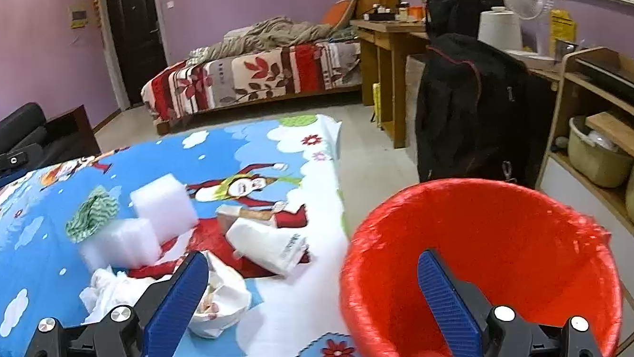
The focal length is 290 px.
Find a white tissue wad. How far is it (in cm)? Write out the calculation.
Location: (276, 249)
Edge pixels: (235, 222), (300, 259)
Size in pixels = √((300 - 235)² + (259 - 222)²) = 75 px
True size ≈ 7.3 cm
Depth = focal length · true size / size in pixels = 290 · 7.3 / 75 = 28.2 cm
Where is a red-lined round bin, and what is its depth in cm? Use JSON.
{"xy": [539, 258], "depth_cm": 25.4}
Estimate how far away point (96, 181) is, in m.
0.494
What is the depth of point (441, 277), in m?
0.088
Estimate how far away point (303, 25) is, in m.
2.930
